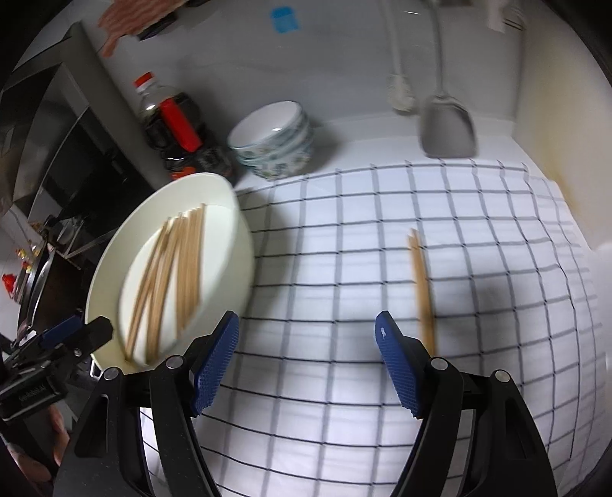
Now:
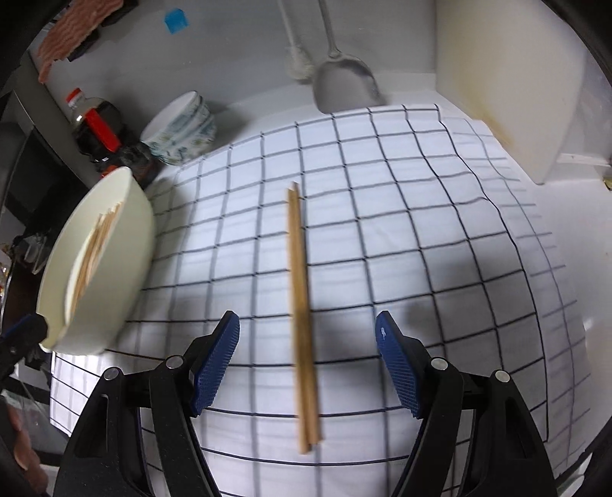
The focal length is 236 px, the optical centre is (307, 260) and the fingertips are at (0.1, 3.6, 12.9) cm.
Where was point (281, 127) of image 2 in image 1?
[393, 164]
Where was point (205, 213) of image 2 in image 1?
[314, 242]
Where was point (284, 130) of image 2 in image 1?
[396, 167]
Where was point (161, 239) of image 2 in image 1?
[261, 262]
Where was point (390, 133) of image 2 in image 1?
[490, 190]
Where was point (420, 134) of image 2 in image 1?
[512, 194]
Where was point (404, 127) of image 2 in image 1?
[500, 185]
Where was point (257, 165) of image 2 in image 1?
[370, 200]
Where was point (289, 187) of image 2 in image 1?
[408, 233]
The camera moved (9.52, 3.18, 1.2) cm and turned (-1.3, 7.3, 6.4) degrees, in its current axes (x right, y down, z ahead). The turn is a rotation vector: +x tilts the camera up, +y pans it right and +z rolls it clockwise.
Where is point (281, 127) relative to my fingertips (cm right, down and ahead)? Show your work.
In image 1: (393, 164)
Lens distortion: too large to triangulate
Depth by eye: about 27.1 cm
Right of the camera: about -3.4 cm
Down from the camera: about -17.3 cm
Offset = (right, down, depth) - fingertips = (-3.4, -17.3, 27.1) - (0.1, 3.6, 12.9) = (-3.5, -20.9, 14.2) cm
Between the fingers? no
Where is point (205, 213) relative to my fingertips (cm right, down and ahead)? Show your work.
In image 1: (314, 242)
Lens distortion: too large to triangulate
Depth by eye: about 26.0 cm
Right of the camera: about -12.2 cm
Down from the camera: about -5.7 cm
Offset = (right, down, depth) - fingertips = (-12.2, -5.7, 26.0) - (0.1, 3.6, 12.9) = (-12.3, -9.3, 13.1) cm
Between the fingers? no
